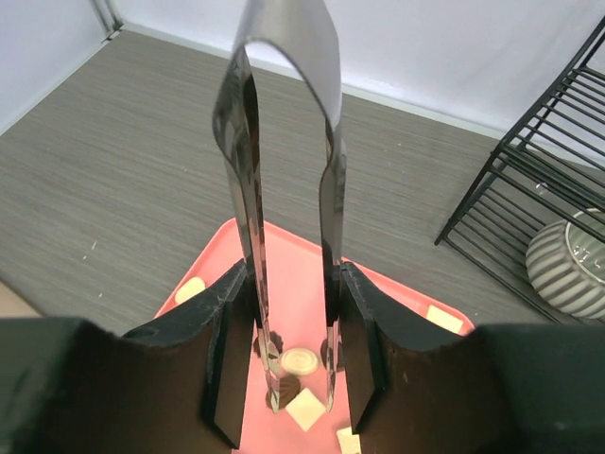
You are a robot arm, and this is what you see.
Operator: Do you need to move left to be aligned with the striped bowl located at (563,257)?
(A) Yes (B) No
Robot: B
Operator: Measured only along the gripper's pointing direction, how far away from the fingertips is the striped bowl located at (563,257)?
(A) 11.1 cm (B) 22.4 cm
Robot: A
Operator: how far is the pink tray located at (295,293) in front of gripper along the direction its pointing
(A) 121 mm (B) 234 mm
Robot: A
